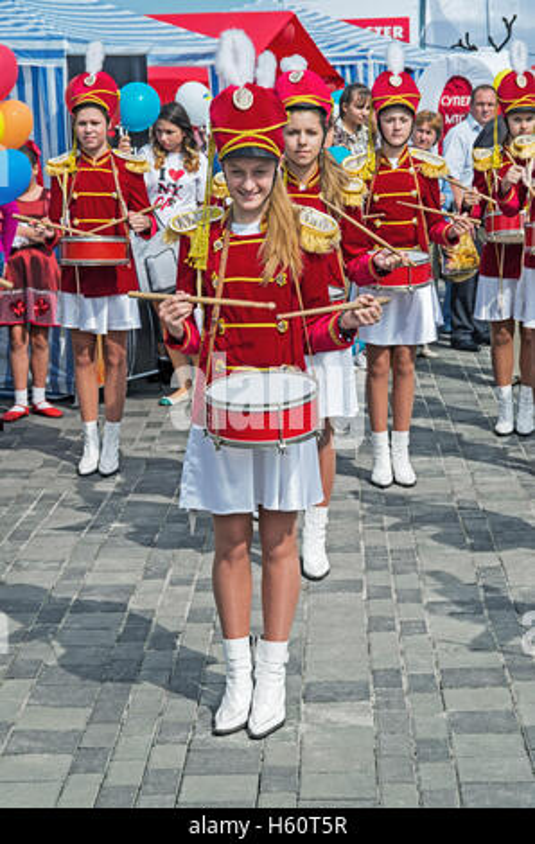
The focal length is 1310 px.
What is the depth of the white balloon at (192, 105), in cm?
1034.4
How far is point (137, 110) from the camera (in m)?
8.977
